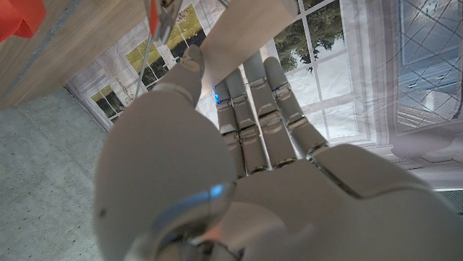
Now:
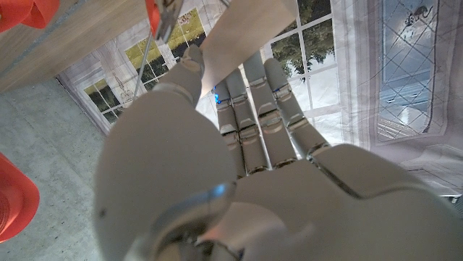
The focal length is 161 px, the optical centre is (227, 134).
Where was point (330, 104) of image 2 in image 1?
[341, 93]
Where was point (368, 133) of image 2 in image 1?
[386, 123]
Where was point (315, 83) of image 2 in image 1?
[324, 72]
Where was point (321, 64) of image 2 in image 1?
[329, 50]
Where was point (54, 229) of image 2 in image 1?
[71, 233]
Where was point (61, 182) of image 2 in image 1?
[76, 187]
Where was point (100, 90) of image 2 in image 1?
[106, 96]
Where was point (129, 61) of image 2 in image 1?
[130, 65]
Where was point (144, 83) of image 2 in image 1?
[146, 86]
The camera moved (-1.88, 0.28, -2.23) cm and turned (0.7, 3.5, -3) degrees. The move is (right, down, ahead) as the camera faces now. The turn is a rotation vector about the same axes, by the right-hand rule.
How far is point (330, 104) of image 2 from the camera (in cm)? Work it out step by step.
In image 1: (341, 93)
Lens distortion: small
With the camera's turn undone = (341, 93) rotated by (-0.7, -3.5, 3) degrees = (328, 102)
Shift in x = 328 - 330 = -2 px, too small to triangulate
Depth ~ 53.6 cm
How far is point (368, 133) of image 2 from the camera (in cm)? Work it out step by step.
In image 1: (386, 123)
Lens distortion: small
With the camera's turn undone = (386, 123) rotated by (-0.7, -3.5, 3) degrees = (368, 133)
Shift in x = 368 - 368 = 0 px, too small to triangulate
Depth ~ 54.8 cm
